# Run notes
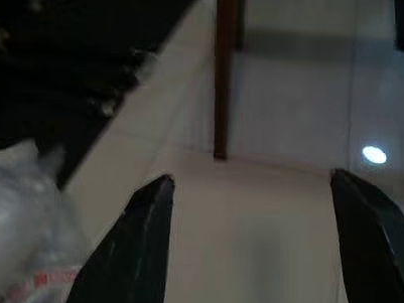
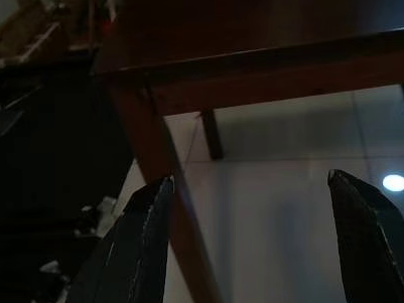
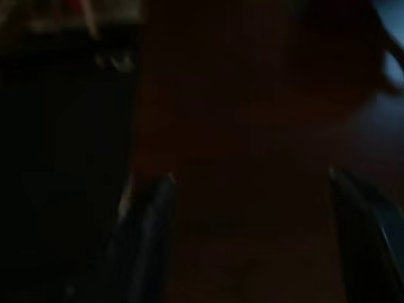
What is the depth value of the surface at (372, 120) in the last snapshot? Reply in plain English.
Estimated at 0.217 m.

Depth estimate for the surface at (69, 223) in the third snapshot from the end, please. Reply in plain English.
Roughly 0.974 m.

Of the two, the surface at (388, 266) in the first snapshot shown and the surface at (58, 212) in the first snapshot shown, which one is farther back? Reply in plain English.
The surface at (58, 212) in the first snapshot shown is deeper.

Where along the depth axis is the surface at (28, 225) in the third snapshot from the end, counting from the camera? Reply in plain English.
Looks like 0.807 m.

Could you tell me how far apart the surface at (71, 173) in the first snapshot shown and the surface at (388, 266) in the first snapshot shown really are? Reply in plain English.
It comes to 1.095 m.

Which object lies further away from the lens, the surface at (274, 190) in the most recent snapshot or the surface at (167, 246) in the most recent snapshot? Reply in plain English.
The farther one is the surface at (274, 190) in the most recent snapshot.

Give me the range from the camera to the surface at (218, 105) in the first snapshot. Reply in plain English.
Roughly 1.002 m from the viewpoint.

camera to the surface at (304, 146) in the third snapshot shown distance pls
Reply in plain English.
0.210 m from the camera.

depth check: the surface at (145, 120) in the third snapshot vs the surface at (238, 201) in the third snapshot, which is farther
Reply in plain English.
That would be the surface at (145, 120) in the third snapshot.

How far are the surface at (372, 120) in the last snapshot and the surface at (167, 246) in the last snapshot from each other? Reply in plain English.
Straight line: 0.160 m.

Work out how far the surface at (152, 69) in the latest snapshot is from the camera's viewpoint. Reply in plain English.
0.274 m from the camera.

